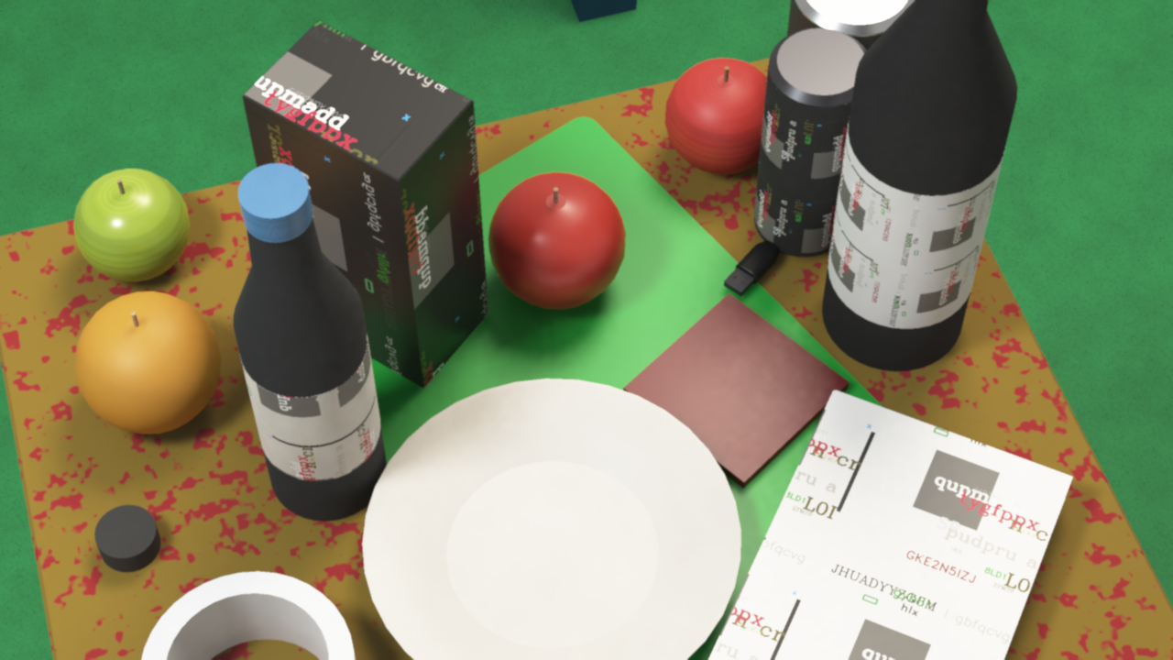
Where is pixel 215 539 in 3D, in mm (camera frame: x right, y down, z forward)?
(-187, 106, 1097)

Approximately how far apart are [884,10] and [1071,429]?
0.24 meters

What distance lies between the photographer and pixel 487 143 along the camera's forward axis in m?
1.24

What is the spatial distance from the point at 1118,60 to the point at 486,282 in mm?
1541

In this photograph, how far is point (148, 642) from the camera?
1011 mm

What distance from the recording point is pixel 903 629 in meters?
1.04

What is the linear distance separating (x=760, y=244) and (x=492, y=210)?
15.1 centimetres

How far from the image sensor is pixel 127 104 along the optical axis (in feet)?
8.13

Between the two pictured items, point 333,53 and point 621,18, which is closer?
point 333,53

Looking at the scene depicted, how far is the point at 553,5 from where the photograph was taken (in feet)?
8.40

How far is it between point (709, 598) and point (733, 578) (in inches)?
0.59

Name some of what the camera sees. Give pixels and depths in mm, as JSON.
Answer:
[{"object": "USB stick", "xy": [752, 267], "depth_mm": 1178}, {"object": "plate", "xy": [552, 530], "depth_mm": 1093}]

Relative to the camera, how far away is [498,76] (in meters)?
2.50

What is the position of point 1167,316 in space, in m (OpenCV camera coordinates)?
(0.616, -0.014, 2.303)

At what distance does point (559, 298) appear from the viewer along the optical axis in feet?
3.74

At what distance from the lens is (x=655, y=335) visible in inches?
45.88

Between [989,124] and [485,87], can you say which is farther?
[485,87]
